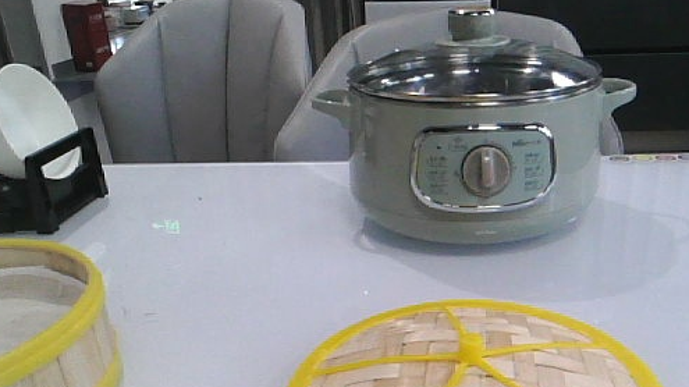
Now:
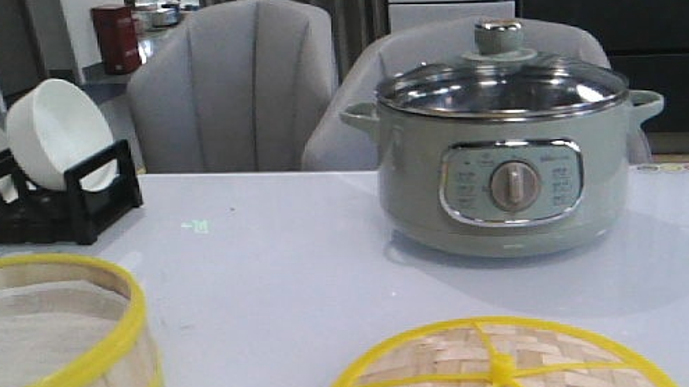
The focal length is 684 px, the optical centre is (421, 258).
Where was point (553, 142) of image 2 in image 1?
[525, 127]
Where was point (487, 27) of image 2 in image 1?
[461, 12]
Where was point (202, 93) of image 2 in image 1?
[173, 86]
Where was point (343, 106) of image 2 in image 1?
[314, 94]
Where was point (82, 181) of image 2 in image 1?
[44, 169]
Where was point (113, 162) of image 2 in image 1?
[76, 149]
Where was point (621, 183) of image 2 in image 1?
[593, 171]
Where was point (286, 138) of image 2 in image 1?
[258, 132]
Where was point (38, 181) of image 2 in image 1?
out of view
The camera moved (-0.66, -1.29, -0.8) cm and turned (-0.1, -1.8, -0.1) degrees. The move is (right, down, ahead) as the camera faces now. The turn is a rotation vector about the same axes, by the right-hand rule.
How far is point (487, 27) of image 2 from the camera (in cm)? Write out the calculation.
Match in image 1: (461, 12)
Lens distortion: small
With the camera's turn undone = (461, 12) rotated by (0.1, 1.8, 0.1) degrees = (483, 10)
Shift in y = 10 − 27 = -17 px
Pixels from centre = 10 − 258 = -248 px
Depth = (focal length × move down − pixels from centre × move ahead) / shift = (684 × (-1.29) − (-248) × (-0.8)) / (-17) = (-882.36 − 198.4) / (-17) = -1080.76 / (-17) = 63.6 cm
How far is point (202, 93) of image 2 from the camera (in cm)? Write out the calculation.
Match in image 1: (173, 86)
Lens distortion: small
With the camera's turn undone = (173, 86) rotated by (0.1, 1.8, 0.1) degrees = (197, 86)
Shift in y = 86 − 93 = -7 px, too small to triangulate
Depth ≈ 153.5 cm
